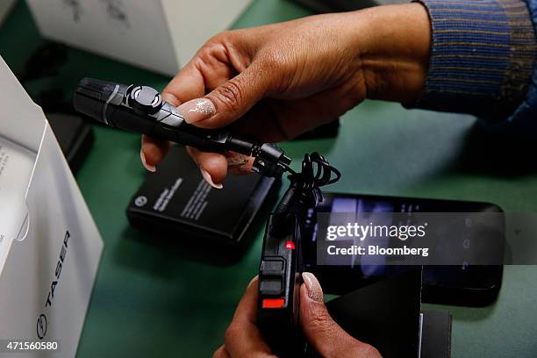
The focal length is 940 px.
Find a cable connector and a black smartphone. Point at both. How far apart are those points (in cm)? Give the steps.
Cable connector: pixel (269, 161), depth ≈ 54.5 cm
Black smartphone: pixel (433, 275), depth ≈ 57.1 cm
Offset across the image ≈ 12.2 cm
Depth offset = 57.1 - 54.5 = 2.6 cm
Total distance = √(offset across the image² + depth offset²) = √(12.2² + 2.6²) = 12.5 cm
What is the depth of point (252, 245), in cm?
62.3
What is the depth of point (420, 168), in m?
0.645
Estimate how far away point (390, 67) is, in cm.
64.3
